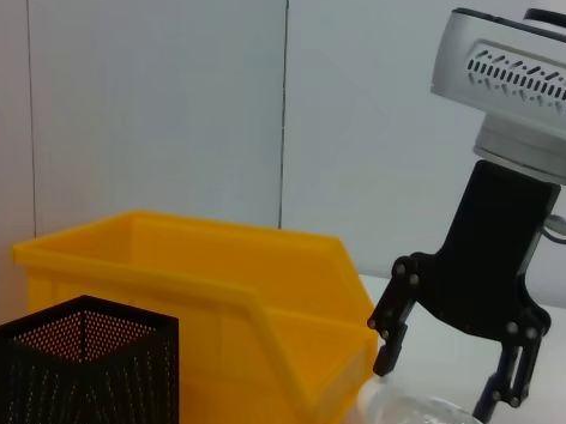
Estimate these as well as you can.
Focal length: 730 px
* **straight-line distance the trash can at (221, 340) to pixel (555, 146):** 207 millimetres
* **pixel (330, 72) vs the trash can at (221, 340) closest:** The trash can at (221, 340)
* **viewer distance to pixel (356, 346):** 496 millimetres
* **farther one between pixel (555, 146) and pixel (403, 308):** Pixel (403, 308)
